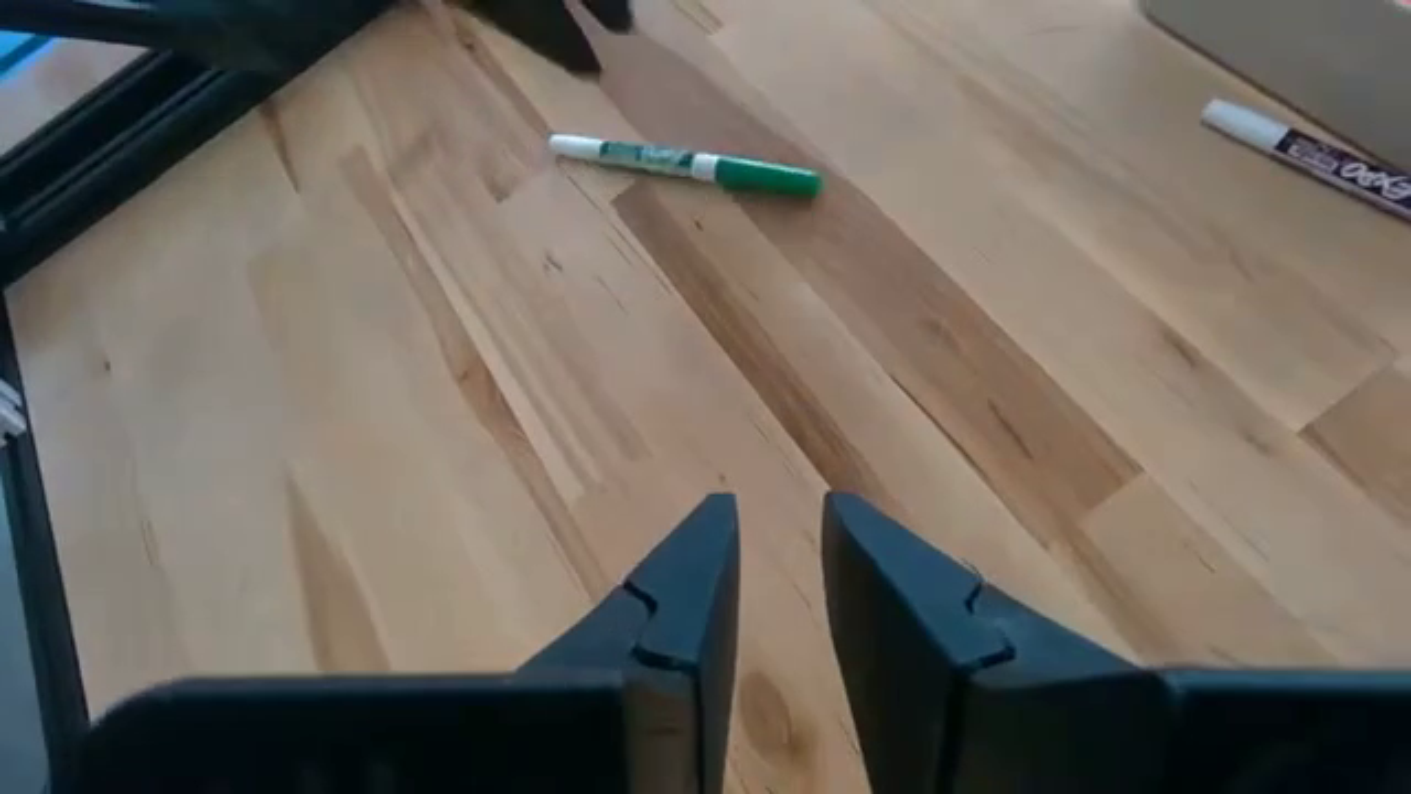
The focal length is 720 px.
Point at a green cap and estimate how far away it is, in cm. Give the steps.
Location: (741, 175)
Edge pixels: (715, 171), (820, 182)
Apparent span = √((820 - 715)² + (182 - 171)²) = 106 px
Real span ≈ 4.7 cm
Depth = focal length × real span / apparent span = 720 × 4.7 / 106 = 31.9 cm
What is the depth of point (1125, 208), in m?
0.273
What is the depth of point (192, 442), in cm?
34.9
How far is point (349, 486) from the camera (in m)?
0.318
